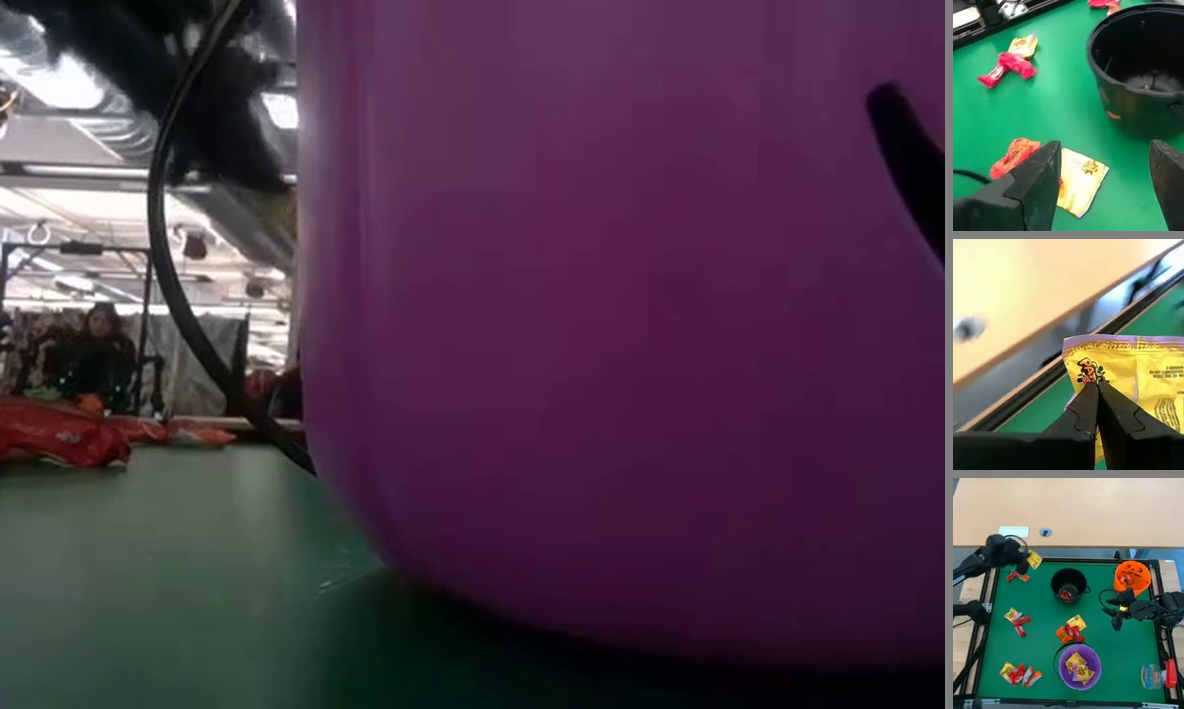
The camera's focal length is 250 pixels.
Prompt: Which is farther away in this picture, the black bowl seen at (1158, 61) or the yellow candy seen at (1079, 180)?
Response: the black bowl

Prompt: Who's closer to the camera, the point at (1061, 117) or the point at (1091, 224)?
Response: the point at (1091, 224)

Prompt: Could you estimate how much farther the point at (965, 95) is from the camera than the point at (1099, 54)?
Response: 0.155 metres

Prompt: I need to know: is the point at (1039, 0) over 1 metre from the camera?
Response: no

Prompt: what's the real distance the yellow candy seen at (1079, 180) to the black bowl seen at (1158, 61)
Response: 0.234 metres

Prompt: What's the camera depth reading for the point at (1175, 23)?
Response: 0.346 metres

